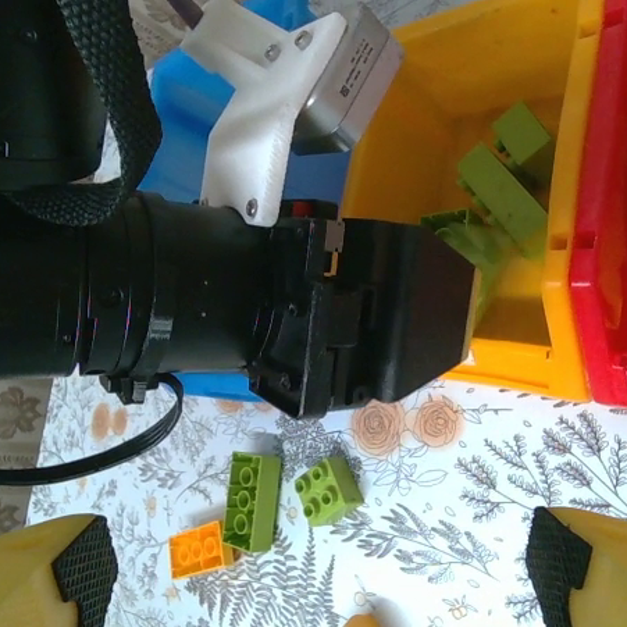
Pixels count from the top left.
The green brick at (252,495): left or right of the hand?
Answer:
left
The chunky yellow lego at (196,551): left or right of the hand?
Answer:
left
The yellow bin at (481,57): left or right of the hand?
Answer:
right
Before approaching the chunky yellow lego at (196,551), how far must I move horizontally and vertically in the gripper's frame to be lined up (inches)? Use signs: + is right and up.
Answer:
[-3.4, -9.8]
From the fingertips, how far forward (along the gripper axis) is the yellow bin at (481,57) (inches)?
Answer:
9.3
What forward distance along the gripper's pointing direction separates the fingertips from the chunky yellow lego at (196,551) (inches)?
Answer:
8.9
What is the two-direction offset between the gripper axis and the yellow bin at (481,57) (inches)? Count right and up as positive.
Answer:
[3.4, 3.2]
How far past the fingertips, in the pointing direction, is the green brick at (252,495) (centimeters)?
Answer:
22.1
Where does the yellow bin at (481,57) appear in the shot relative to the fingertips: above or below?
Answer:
above
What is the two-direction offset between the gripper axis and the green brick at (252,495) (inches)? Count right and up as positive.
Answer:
[-1.7, -7.5]
